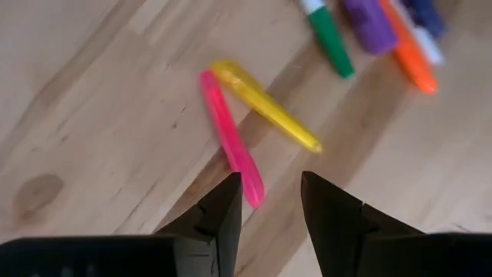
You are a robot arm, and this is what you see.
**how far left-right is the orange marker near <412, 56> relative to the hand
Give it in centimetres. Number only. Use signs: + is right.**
9.9

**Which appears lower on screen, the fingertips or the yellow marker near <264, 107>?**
The fingertips.

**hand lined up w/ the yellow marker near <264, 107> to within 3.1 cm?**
Yes.

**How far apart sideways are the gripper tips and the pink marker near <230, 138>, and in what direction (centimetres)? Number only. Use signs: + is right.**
-2.2

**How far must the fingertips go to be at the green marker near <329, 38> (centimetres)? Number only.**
10.3

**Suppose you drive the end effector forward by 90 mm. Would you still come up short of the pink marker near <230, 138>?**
No.

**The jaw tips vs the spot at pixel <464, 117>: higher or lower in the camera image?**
Lower.

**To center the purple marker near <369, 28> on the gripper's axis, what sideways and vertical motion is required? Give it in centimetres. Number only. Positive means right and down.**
6.5, -6.6

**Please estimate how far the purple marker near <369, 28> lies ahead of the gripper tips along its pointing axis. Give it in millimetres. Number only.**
75

